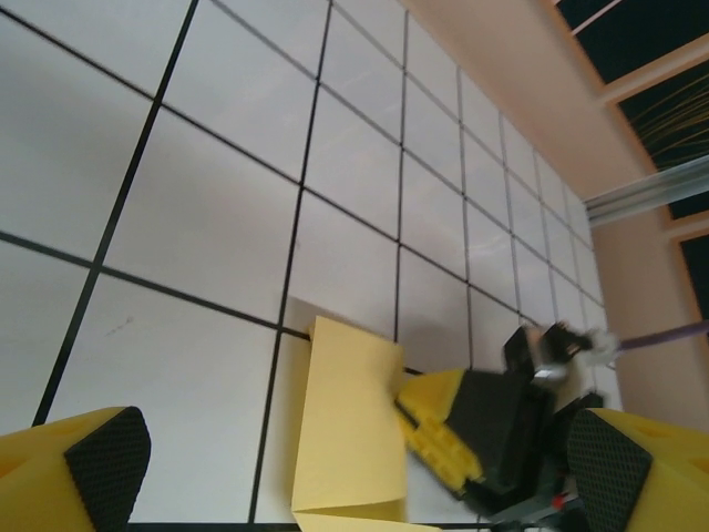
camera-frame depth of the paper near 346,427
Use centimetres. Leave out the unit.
24.7
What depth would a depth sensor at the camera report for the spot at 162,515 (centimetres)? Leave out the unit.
18.4
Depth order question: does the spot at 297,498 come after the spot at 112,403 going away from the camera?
yep
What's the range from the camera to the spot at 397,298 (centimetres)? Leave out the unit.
33.4
